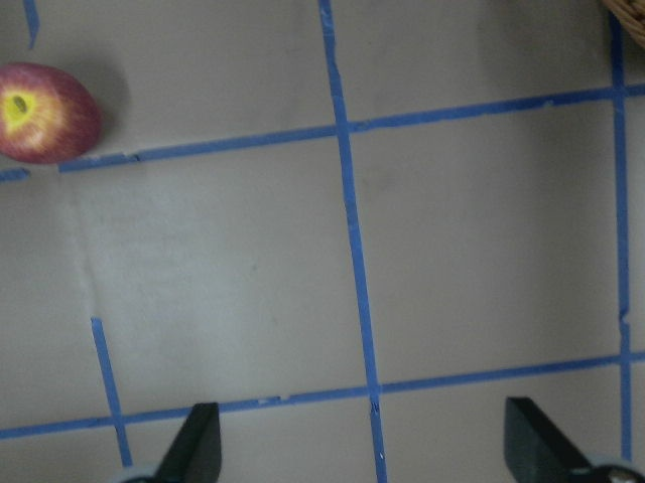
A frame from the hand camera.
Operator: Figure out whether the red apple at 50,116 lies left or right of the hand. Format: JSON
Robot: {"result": "left"}
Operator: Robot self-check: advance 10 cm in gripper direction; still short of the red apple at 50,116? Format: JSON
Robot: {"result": true}
